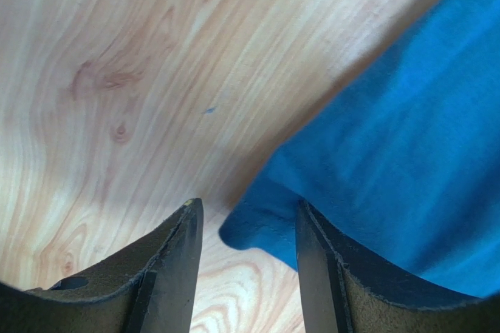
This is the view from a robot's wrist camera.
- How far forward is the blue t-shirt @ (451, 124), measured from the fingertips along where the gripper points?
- About 1.4 cm.
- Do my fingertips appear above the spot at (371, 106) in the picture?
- No.
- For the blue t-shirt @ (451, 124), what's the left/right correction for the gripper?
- 6.7 cm right.
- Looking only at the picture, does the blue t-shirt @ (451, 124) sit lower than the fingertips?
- No.
